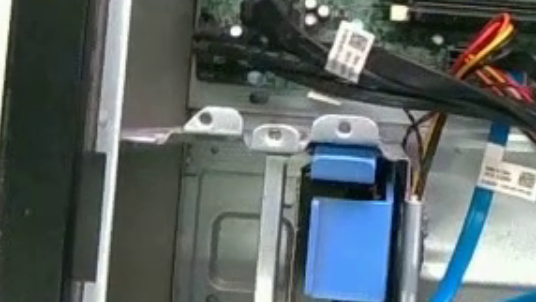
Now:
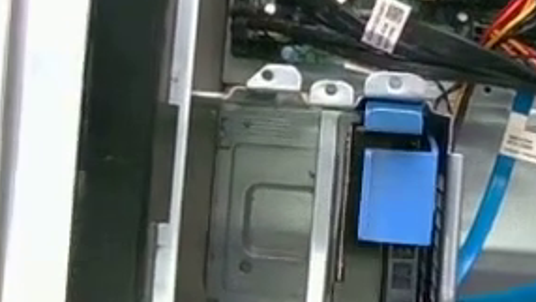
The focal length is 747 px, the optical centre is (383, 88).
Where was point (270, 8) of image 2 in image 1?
[236, 30]
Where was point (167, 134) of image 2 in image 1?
[94, 184]
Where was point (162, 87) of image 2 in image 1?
[87, 134]
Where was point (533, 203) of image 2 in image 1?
[513, 232]
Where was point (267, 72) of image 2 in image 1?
[205, 115]
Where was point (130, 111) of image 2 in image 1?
[50, 161]
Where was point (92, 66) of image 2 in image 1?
[9, 112]
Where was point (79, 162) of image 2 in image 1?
out of view
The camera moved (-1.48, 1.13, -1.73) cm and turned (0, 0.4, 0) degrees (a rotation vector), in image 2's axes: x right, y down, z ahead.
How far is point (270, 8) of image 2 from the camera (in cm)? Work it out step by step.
Match in image 1: (236, 30)
Lens distortion: small
Corrected for the turn = (236, 30) rotated by (0, -0.4, 0) degrees = (231, 30)
Parallax in x = 231 - 270 = -39 px
Pixels from centre = 231 - 383 = -152 px
Depth = (focal length * move right - pixels from centre * move ahead) / parallax = (747 * (-1.48) - (-152) * (-1.73)) / (-39) = (-1105.56 - 262.96) / (-39) = -1368.52 / (-39) = 35.1 cm
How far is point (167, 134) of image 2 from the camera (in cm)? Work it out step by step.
Match in image 1: (94, 184)
Lens distortion: small
Corrected for the turn = (94, 184) rotated by (0, -0.4, 0) degrees = (88, 184)
Parallax in x = 88 - 167 = -79 px
Pixels from centre = 88 - 383 = -295 px
Depth = (focal length * move right - pixels from centre * move ahead) / parallax = (747 * (-1.48) - (-295) * (-1.73)) / (-79) = (-1105.56 - 510.35) / (-79) = -1615.91 / (-79) = 20.5 cm
